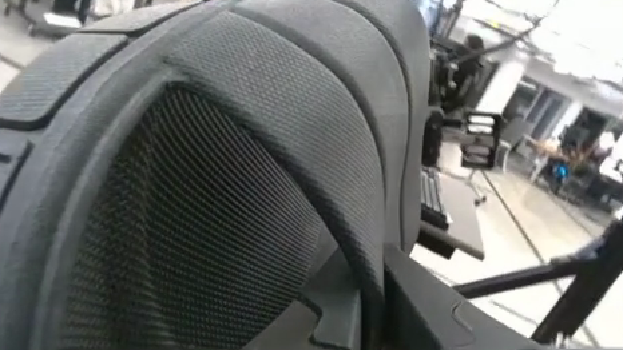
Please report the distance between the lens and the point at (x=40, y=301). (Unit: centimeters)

6.8

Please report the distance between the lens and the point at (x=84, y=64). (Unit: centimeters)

7.8

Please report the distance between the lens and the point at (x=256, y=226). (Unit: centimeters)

12.2

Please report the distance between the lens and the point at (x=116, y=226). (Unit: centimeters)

8.8

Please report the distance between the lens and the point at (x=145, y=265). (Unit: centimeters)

9.8

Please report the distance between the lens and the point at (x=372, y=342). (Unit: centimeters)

8.4

